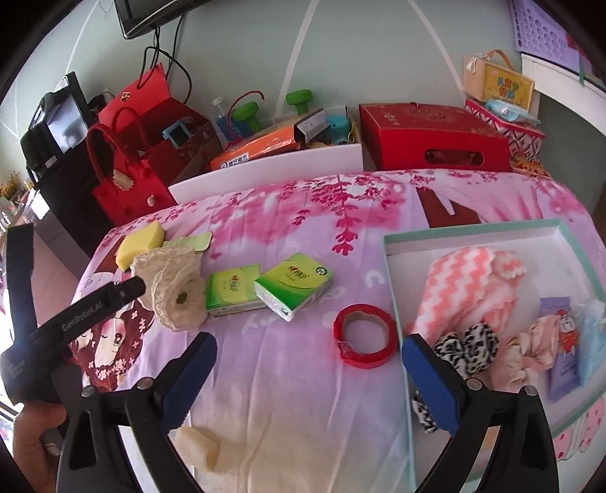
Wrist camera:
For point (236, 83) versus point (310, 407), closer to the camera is point (310, 407).
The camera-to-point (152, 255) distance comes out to 23.1 cm.
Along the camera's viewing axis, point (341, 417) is 15.3 cm out.
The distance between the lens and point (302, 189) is 35.4 cm.
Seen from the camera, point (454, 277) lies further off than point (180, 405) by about 8.3 cm.
